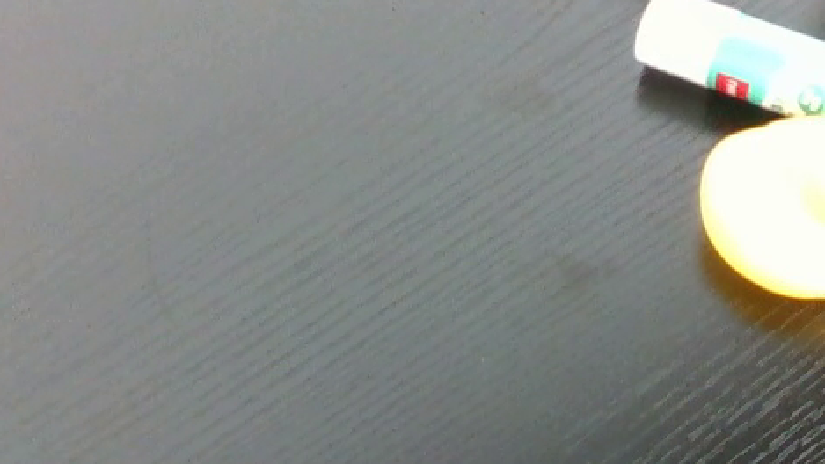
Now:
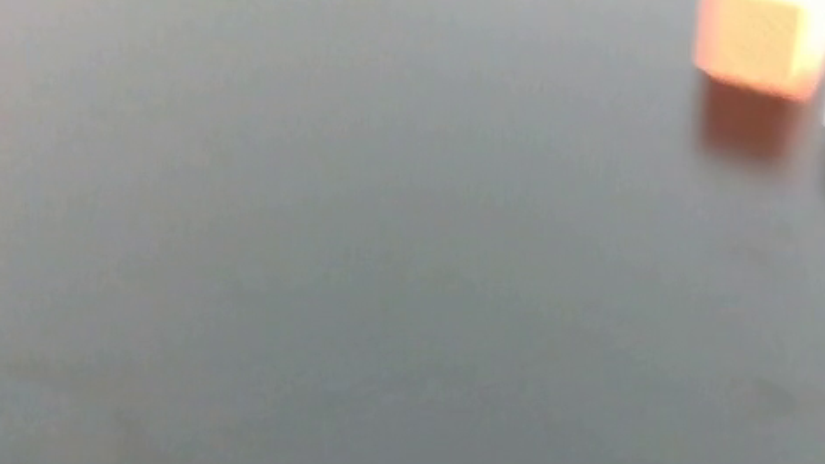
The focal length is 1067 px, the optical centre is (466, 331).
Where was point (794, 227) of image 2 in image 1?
[570, 58]
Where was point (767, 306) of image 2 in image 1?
[556, 170]
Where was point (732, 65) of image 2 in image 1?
out of view
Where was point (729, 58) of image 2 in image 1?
out of view
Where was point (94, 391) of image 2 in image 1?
out of view
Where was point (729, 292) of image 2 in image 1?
[513, 163]
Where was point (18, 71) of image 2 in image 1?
out of view
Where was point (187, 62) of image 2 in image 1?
out of view
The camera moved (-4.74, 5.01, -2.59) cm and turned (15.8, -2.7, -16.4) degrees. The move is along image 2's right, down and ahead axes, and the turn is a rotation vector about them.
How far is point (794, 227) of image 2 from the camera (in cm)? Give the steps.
In image 1: (570, 58)
Lens distortion: small
Corrected for the turn = (570, 58) rotated by (-15.8, 2.7, 16.4) degrees = (647, 400)
Disparity in y = 400 - 227 = 173 px
Pixels from centre = 400 - 331 = 69 px
Depth = (focal length * move down - pixels from centre * move ahead) / disparity = (1067 * 5.01 - 69 * (-2.59)) / 173 = (5345.67 - (-178.71)) / 173 = 5524.38 / 173 = 31.9 cm
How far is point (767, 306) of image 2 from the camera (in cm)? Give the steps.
In image 1: (556, 170)
Lens distortion: small
Corrected for the turn = (556, 170) rotated by (-15.8, 2.7, 16.4) degrees = (606, 502)
Disparity in y = 502 - 306 = 196 px
Pixels from centre = 502 - 331 = 171 px
Depth = (focal length * move down - pixels from centre * move ahead) / disparity = (1067 * 5.01 - 171 * (-2.59)) / 196 = (5345.67 - (-442.89)) / 196 = 5788.56 / 196 = 29.5 cm
